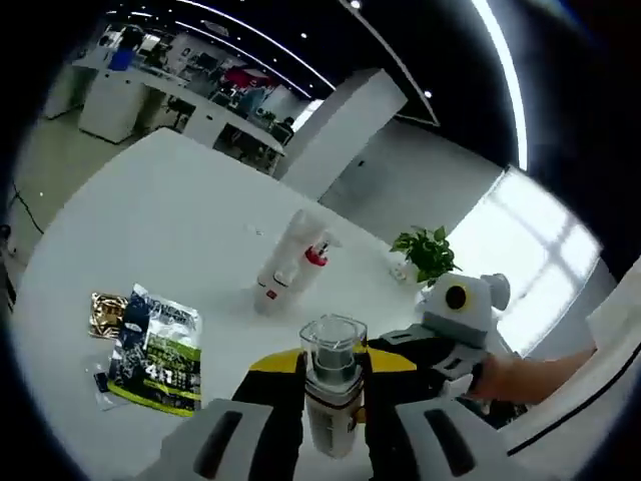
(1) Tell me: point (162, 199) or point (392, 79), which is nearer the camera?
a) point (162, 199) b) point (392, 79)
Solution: a)
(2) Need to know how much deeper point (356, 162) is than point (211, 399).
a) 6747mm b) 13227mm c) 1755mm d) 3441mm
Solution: d)
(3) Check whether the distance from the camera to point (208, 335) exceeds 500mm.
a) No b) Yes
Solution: a)
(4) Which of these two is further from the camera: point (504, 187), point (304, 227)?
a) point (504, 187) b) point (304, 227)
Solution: a)
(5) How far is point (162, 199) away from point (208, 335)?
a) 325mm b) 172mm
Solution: a)
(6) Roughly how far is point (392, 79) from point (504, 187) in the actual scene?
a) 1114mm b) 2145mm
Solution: b)
